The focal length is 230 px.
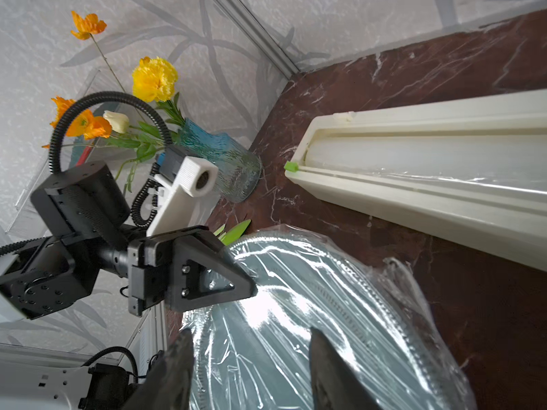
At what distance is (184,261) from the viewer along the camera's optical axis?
20.1 cm

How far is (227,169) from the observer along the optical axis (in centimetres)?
50.2

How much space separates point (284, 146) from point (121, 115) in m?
0.34

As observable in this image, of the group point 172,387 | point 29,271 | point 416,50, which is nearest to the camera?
point 172,387

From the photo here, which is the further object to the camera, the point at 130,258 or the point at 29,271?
the point at 29,271

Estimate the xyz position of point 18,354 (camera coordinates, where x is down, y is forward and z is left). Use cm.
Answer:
(37.7, 54.3, 68.7)

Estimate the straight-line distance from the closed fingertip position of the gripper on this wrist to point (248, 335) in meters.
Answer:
0.12

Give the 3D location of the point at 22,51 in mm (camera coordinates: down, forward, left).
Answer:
(-292, 415, 510)

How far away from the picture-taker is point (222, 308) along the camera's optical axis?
0.21 metres

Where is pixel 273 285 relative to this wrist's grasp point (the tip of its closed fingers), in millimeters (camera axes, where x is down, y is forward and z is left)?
(10, 94, -9)

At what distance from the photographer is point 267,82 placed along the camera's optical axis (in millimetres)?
675

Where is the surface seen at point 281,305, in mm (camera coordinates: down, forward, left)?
(74, 183, -5)

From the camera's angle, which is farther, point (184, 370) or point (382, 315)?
point (382, 315)

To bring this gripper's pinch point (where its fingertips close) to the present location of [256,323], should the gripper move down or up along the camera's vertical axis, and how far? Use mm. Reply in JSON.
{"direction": "down", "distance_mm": 43}

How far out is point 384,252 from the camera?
0.27 m

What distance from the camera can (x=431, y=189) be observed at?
0.614ft

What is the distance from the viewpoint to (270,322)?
189 millimetres

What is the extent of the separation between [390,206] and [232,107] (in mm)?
550

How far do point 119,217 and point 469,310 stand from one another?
0.33m

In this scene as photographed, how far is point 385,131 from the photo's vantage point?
0.804 ft

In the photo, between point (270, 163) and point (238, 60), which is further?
point (238, 60)

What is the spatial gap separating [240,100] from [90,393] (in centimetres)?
67.8

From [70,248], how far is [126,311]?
23.01 inches

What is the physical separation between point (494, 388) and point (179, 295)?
246mm

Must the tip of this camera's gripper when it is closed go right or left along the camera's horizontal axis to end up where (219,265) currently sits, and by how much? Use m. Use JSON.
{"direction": "left", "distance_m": 0.039}

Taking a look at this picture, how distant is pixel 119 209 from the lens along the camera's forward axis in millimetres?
231

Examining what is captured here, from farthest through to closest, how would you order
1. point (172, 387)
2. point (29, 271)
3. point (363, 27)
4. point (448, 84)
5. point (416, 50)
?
point (363, 27) → point (416, 50) → point (448, 84) → point (29, 271) → point (172, 387)
